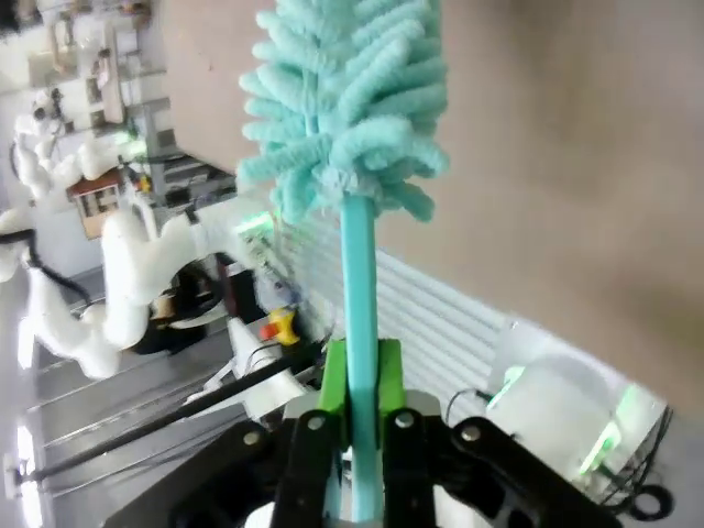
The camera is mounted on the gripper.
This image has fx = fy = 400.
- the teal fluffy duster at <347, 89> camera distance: 4 inches
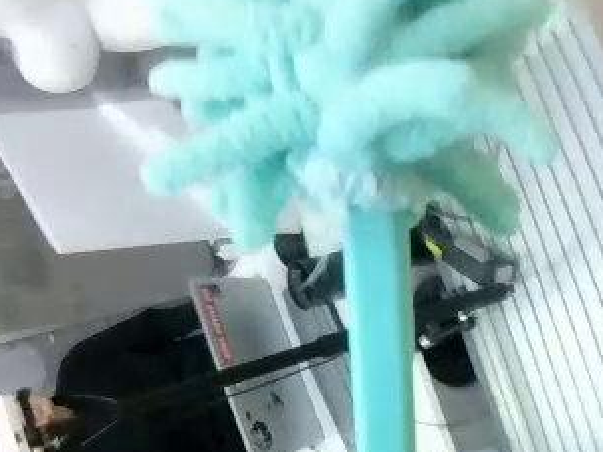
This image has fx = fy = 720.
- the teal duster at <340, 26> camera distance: 4 inches
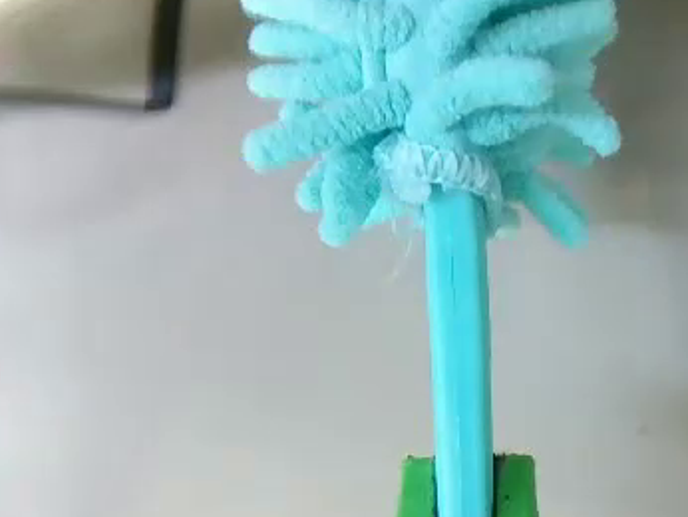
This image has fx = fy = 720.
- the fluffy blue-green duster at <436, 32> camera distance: 4 inches
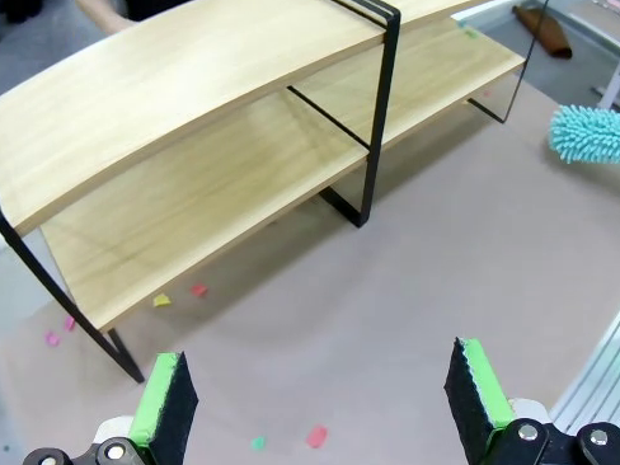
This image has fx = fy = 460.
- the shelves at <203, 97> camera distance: 15 inches
